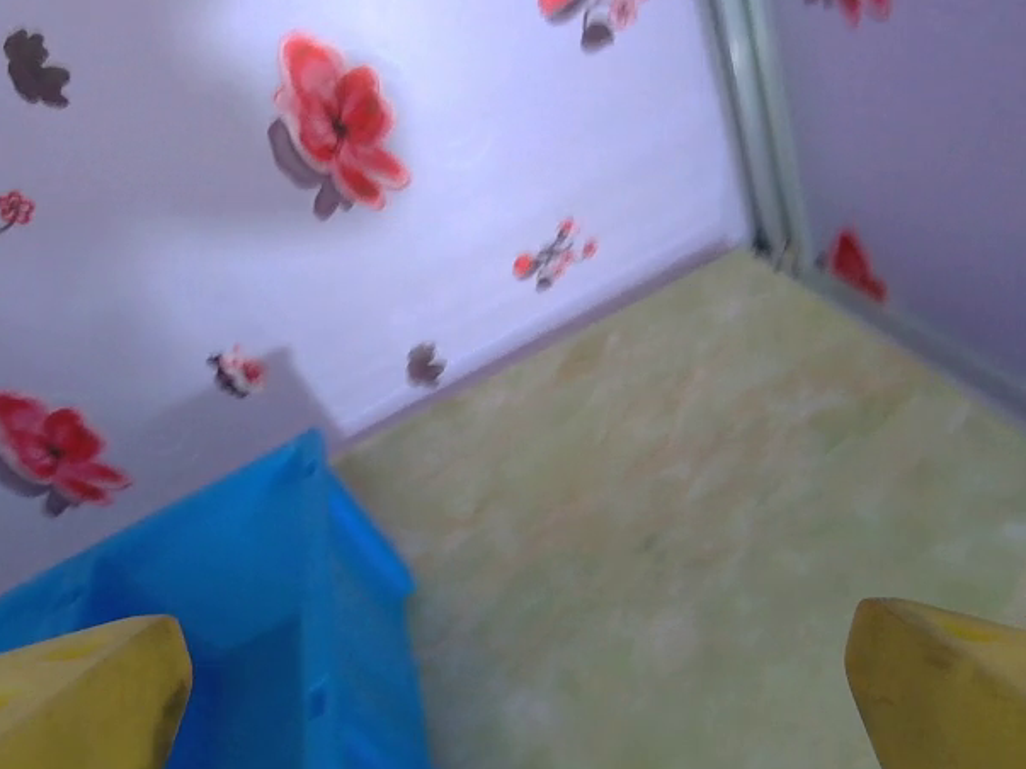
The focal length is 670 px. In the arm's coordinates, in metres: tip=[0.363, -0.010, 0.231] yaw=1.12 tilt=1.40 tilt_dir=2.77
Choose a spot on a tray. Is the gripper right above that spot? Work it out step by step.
Tray: at (278, 635)
Spot straight below the gripper: below the picture
Error right in the picture ≈ -0.248 m
Error up in the picture ≈ 0.190 m
Picture right, in the arm's axes = (cos(yaw), sin(yaw)) = (cos(1.12), sin(1.12)) = (0.436, 0.900)
Picture up, in the arm's axes = (-sin(yaw), cos(yaw)) = (-0.900, 0.436)
Move = error right × picture right + error up × picture up = -0.248 × (0.436, 0.900) + 0.190 × (-0.900, 0.436) = (-0.279, -0.140) m
Goal = tip + move = (0.363, -0.010) + (-0.279, -0.140) = (0.084, -0.150) m
Length of the move = √((-0.279)² + (-0.140)²) = 0.312 m
Lined up (within 0.02 m)? 0.312 ≥ 0.02, so no
